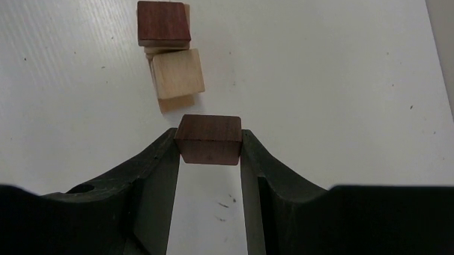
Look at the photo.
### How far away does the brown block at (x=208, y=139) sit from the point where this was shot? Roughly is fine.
13 centimetres.

